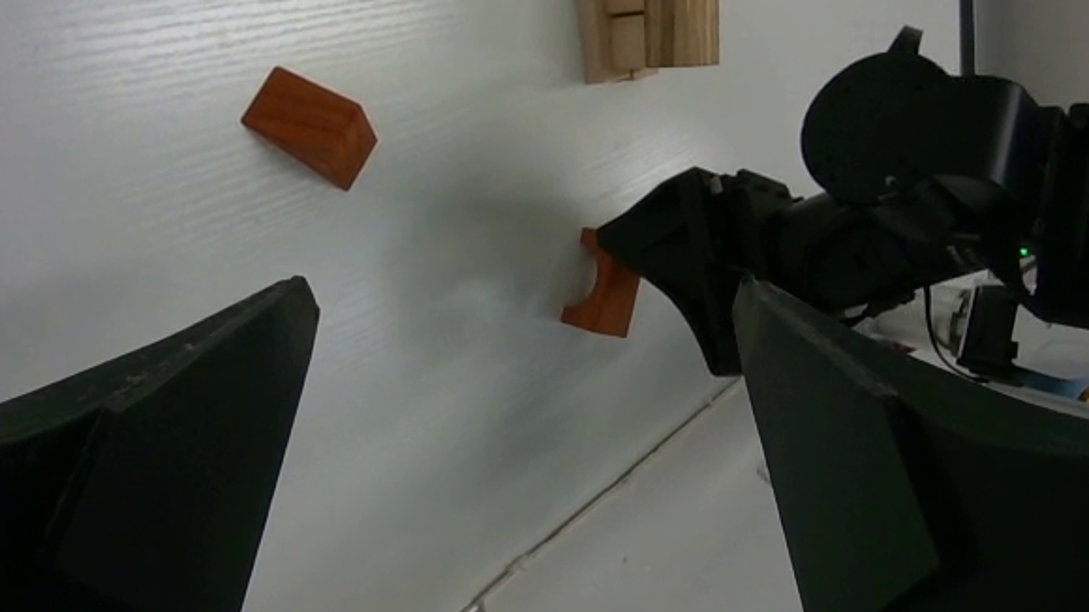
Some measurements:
### I need the width of the reddish-orange block at (318, 126). A rough figure will do. Don't use digits.
three centimetres

### Measure the reddish-orange block at (318, 126) for me, longest side. A rough figure will do. Don't use digits.
five centimetres

